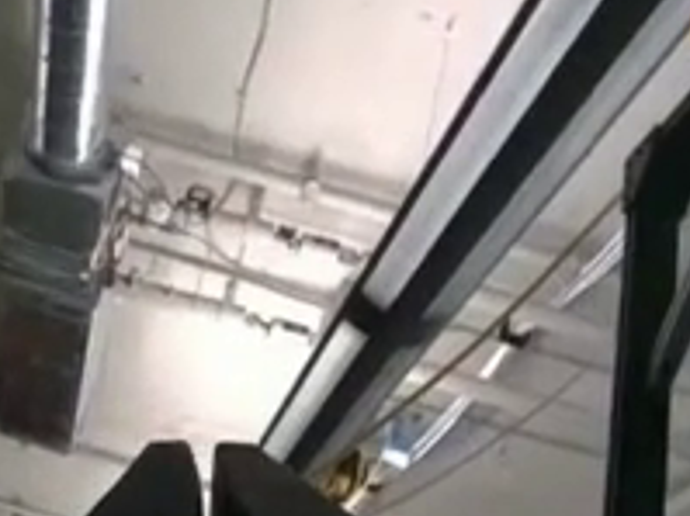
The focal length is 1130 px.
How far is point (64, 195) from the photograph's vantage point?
2.85 metres

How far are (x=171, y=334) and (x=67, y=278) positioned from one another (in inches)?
25.23

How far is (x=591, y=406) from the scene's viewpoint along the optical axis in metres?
3.65

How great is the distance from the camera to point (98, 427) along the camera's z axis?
14.434ft

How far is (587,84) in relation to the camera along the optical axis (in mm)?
1518

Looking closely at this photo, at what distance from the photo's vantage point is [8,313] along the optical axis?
3.38 m

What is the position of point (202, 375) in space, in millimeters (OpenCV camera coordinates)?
(-504, 412, 3905)

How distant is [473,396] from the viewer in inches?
147.27

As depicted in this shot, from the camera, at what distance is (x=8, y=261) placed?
313.9 centimetres

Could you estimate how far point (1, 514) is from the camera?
5490 mm

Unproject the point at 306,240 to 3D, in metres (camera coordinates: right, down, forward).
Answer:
(-0.117, -0.045, 3.104)

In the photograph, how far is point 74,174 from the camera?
2798 millimetres

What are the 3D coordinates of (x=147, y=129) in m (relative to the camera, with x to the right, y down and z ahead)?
(-0.510, -0.328, 2.855)
